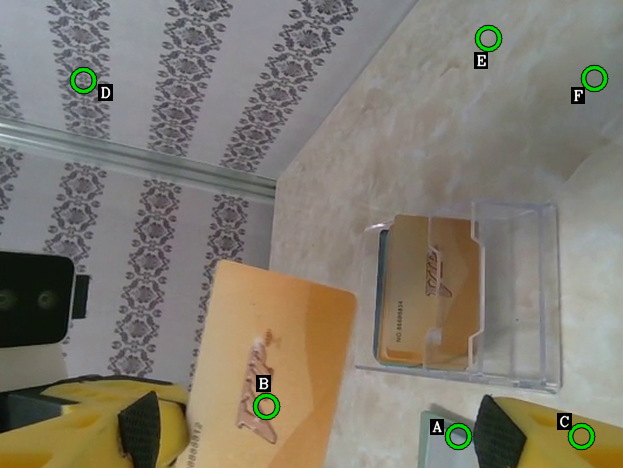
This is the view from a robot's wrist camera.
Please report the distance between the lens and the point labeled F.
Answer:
About 25.7 centimetres
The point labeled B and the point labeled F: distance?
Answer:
About 25.1 centimetres
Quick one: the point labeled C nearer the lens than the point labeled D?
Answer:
Yes
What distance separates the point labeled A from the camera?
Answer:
About 30.3 centimetres
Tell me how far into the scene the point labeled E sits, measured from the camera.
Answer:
About 35.2 centimetres
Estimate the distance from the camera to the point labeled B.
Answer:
About 14.2 centimetres
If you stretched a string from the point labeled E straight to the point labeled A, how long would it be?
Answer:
About 29.1 centimetres
